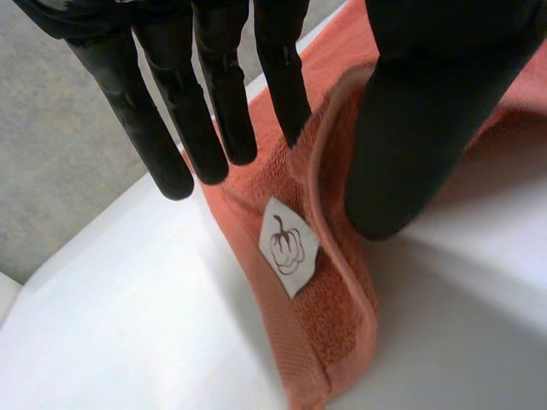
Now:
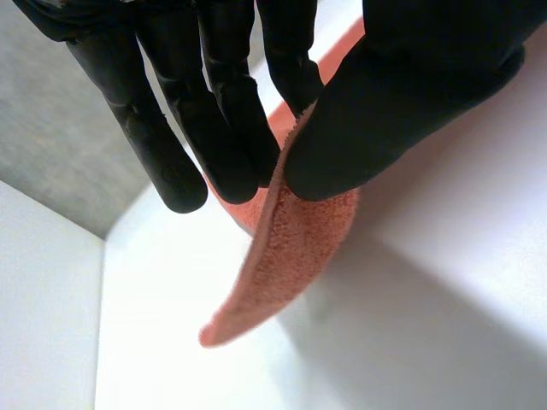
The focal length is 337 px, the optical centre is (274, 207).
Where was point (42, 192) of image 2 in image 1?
out of view
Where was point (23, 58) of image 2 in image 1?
out of view
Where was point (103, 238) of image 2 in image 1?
[22, 283]
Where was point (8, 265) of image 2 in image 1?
out of view
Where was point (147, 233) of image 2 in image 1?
[62, 281]
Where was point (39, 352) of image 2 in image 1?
out of view
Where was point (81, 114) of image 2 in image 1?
[13, 136]
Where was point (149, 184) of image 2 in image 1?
[89, 223]
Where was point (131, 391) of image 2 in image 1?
out of view
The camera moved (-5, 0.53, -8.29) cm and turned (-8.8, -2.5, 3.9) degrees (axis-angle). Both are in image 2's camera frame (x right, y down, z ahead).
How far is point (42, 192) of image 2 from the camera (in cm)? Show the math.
In image 1: out of view, so can't triangulate
Depth by eye ≈ 63.8 cm
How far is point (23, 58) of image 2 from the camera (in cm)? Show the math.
In image 1: out of view, so can't triangulate
Depth by eye ≈ 55.5 cm
